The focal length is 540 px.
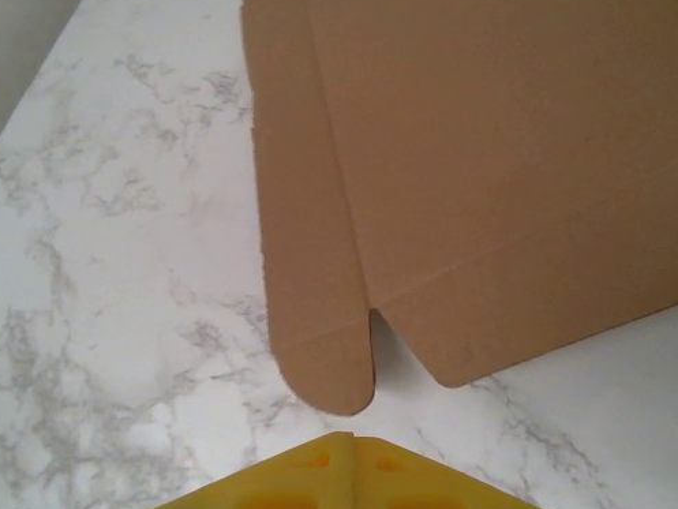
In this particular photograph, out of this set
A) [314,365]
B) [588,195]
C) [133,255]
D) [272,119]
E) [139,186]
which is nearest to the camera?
[588,195]

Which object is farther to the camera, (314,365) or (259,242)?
(259,242)

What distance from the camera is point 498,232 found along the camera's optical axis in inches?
8.26

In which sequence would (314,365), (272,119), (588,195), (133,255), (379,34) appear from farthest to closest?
(133,255), (272,119), (379,34), (314,365), (588,195)

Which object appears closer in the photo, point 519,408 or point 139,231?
point 519,408

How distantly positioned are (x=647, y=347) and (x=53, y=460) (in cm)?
32.6

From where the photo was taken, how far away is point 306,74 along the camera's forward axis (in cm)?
30.7

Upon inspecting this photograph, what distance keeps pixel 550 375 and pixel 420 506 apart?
0.474 ft

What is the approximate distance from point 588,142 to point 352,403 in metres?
0.139

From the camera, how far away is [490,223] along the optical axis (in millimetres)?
213

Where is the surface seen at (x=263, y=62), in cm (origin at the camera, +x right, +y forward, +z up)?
(-4.7, 33.5, 12.0)

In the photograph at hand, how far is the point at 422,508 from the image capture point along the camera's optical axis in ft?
0.232

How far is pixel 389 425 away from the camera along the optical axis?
0.223 metres

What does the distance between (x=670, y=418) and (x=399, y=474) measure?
0.467 ft

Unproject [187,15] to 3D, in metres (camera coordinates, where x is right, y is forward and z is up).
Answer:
(-0.125, 0.444, 0.197)

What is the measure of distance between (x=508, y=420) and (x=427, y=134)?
12.7cm

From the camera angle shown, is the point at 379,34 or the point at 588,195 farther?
the point at 379,34

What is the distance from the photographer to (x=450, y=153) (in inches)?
9.20

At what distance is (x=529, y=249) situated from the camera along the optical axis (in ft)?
0.660

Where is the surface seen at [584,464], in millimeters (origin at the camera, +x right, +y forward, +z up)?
(84, 181, -72)

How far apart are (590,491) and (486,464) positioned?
0.118 ft

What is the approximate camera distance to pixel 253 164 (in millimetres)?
330

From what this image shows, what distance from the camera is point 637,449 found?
6.87 inches
